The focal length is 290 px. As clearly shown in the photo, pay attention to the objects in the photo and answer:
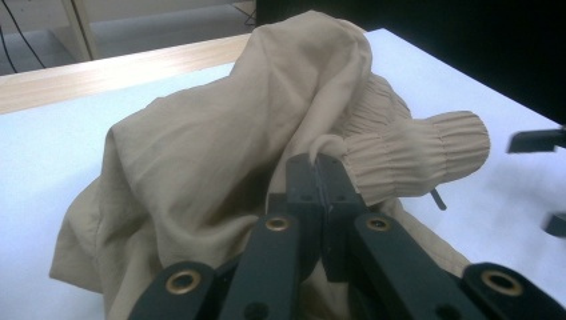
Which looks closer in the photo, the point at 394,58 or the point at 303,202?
the point at 303,202

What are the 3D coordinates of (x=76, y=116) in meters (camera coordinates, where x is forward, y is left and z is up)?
(0.273, 0.196, 0.041)

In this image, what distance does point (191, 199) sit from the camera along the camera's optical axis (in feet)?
0.341

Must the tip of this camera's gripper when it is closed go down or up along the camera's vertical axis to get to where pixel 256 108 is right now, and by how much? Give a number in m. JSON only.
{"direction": "up", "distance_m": 0.029}

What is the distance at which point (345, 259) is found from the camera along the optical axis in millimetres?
80

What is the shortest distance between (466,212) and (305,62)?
244mm

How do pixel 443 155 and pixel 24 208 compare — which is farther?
pixel 24 208

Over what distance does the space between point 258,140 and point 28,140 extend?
24.0cm

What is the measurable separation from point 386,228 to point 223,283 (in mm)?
40

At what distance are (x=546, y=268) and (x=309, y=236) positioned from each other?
0.295 m

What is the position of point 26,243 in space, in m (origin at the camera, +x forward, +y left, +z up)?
(0.189, 0.169, -0.055)

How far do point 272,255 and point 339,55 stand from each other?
111 millimetres

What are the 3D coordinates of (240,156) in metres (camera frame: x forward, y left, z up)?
(0.116, 0.017, 0.001)

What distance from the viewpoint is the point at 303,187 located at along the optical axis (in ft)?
0.293

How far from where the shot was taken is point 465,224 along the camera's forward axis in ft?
0.895

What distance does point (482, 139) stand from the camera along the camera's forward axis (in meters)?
0.106

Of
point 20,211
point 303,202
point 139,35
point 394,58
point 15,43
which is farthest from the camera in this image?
point 139,35

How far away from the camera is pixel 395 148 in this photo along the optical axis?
0.112m

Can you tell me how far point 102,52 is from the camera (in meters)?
1.434

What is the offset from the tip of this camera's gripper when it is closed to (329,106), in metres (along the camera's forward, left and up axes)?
(0.011, -0.010, 0.031)

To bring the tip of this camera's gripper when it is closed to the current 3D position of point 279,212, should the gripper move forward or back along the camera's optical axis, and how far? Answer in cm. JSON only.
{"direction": "back", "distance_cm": 3.5}

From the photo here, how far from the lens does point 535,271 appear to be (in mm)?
252

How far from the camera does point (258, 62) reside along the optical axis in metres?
0.128

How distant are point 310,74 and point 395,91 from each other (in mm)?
318

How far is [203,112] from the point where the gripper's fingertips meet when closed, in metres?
0.052

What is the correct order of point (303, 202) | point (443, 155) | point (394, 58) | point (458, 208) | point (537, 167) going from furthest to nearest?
point (394, 58) > point (537, 167) > point (458, 208) > point (443, 155) > point (303, 202)

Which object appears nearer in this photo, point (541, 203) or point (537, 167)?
point (541, 203)
